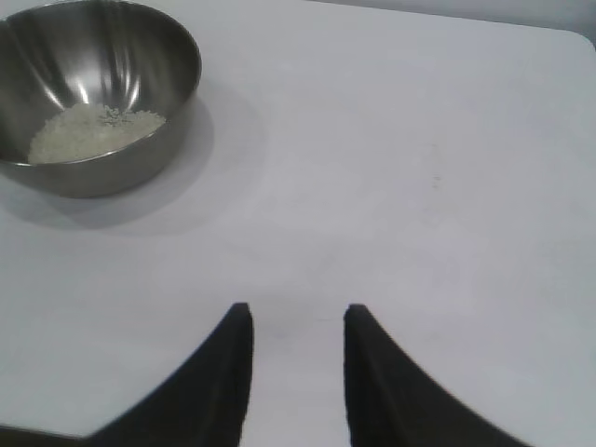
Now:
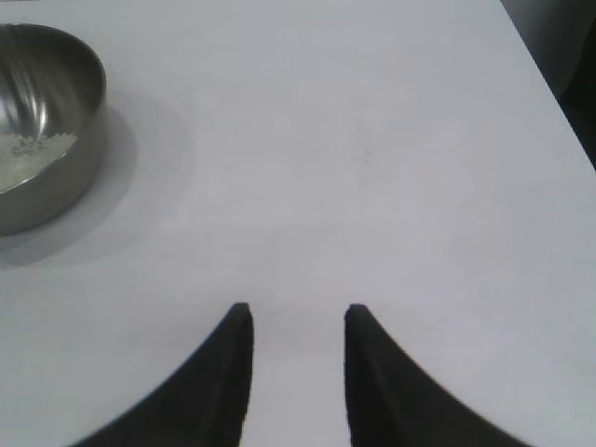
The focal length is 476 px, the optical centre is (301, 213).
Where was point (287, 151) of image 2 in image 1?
[357, 167]
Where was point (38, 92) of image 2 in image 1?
[135, 68]
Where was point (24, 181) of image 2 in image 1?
[109, 152]
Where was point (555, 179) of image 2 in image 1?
out of view
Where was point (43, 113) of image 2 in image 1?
[135, 89]
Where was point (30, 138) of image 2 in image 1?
[116, 110]
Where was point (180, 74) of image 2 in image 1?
[266, 73]
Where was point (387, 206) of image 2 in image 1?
[450, 242]
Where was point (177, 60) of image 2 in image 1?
[266, 58]
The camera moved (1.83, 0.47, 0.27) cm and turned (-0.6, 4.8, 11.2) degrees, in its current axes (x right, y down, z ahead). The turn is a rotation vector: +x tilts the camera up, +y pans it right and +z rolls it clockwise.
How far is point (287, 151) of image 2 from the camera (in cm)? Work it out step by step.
Same point in image 1: (357, 167)
Lens distortion: small
Corrected for the turn = (357, 167) rotated by (0.6, -4.8, -11.2) degrees = (307, 156)
Disparity in x = 307 - 287 = 20 px
Pixels from centre = 307 - 301 = 6 px
Depth = (focal length * move right - pixels from centre * move ahead) / disparity = (476 * 1.83 - 6 * 0.27) / 20 = (871.08 - 1.62) / 20 = 869.46 / 20 = 43.5 cm
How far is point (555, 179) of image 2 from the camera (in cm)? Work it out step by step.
Same point in image 1: out of view, so can't triangulate
Depth by eye: about 41.6 cm
